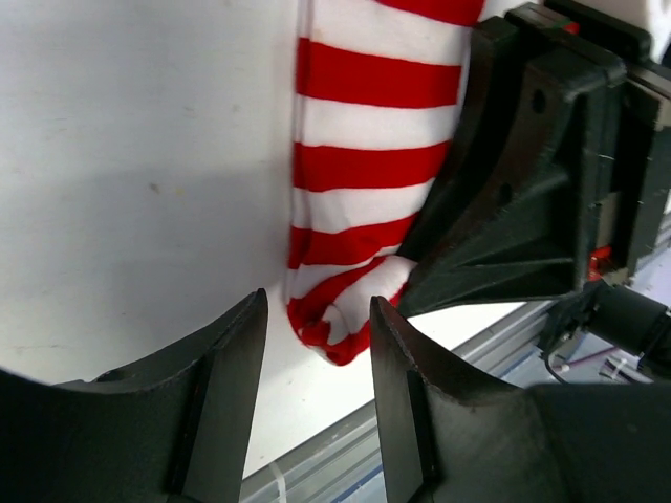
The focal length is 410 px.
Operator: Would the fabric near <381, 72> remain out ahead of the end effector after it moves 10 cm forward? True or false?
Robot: False.
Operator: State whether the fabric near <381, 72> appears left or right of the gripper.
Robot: right
